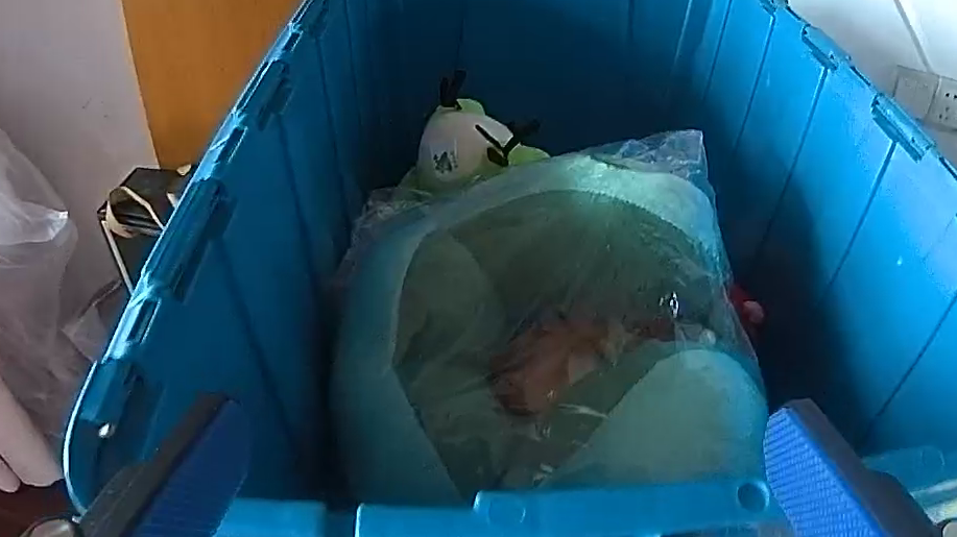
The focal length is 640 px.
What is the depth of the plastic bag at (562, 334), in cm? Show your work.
Real span ~ 23.1 cm
Opposite edges: (332, 382), (730, 300)
Span in the image = sqrt((730 - 332)**2 + (382 - 300)**2) = 406 px
Depth = focal length * real span / span in the image = 640 * 23.1 / 406 = 36.4 cm
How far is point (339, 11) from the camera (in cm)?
46.9
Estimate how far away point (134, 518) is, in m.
0.07
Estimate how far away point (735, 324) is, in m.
0.35
